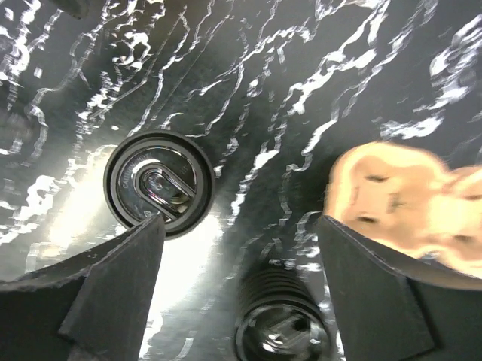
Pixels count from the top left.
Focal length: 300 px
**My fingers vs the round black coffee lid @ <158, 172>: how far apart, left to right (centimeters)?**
Should be 6 centimeters left.

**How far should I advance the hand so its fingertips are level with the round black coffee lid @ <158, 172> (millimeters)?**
72 millimeters.

